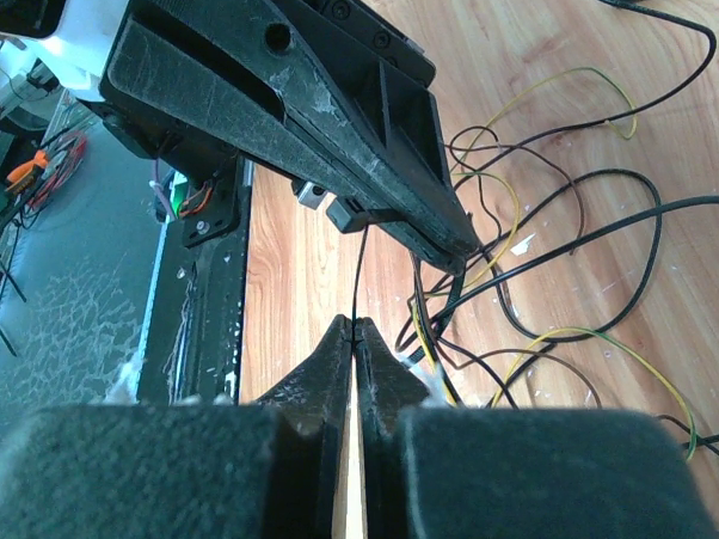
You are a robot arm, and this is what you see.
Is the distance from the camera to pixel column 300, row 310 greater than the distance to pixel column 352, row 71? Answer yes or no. Yes
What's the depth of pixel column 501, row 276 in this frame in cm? Around 28.5 cm.
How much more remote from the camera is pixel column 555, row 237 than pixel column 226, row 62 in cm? My estimate is 13.9 cm.
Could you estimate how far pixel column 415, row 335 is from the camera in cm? Depth: 29.7 cm.
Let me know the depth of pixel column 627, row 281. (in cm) Looks like 24.8 cm.
